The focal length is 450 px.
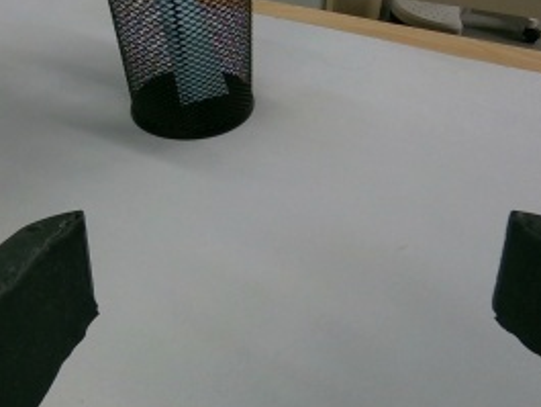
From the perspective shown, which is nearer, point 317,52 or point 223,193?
point 223,193

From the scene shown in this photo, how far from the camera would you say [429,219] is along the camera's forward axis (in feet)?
0.731

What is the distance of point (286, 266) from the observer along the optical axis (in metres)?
0.200

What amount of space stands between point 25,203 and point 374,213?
18.2 centimetres

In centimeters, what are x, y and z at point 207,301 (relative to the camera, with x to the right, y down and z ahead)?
(-2.7, 4.1, 18.6)

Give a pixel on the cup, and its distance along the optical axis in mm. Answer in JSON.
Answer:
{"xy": [190, 48], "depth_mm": 237}

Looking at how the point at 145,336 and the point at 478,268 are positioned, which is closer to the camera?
the point at 145,336

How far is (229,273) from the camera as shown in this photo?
0.197m

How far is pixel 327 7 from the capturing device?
4.743 feet

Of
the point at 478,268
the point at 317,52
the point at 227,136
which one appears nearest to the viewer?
the point at 478,268

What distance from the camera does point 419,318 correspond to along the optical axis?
0.595ft

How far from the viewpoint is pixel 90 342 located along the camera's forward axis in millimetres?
171

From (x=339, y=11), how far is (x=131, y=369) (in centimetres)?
155.8

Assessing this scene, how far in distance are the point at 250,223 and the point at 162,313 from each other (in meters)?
0.062

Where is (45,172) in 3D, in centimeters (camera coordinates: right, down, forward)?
(-12.8, -1.7, 24.7)

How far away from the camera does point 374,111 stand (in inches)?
11.66

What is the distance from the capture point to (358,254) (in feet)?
0.674

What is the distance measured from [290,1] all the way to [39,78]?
130.4cm
